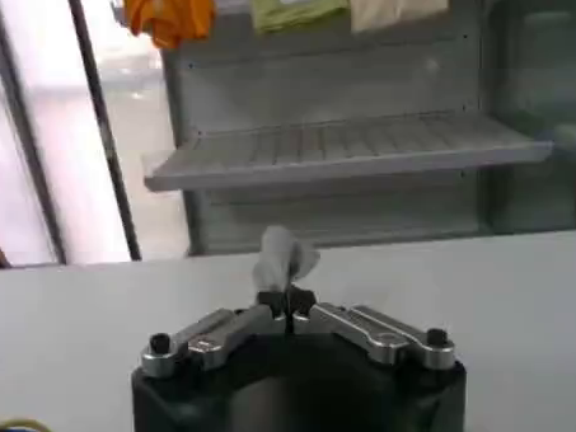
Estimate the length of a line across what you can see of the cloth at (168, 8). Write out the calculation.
Real size ≈ 18.9 cm
Edge pixels: (123, 8), (214, 8)
Size in the image = 214 - 123 = 91 px
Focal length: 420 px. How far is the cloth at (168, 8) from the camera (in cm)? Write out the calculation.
Distance = focal length · real size / size in the image = 420 · 18.9 / 91 = 87.2 cm
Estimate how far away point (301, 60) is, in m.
1.219
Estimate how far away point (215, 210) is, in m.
1.375
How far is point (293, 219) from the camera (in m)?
1.367
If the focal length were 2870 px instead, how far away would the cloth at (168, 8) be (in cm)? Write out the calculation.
Distance = focal length · real size / size in the image = 2870 · 18.9 / 91 = 596.1 cm
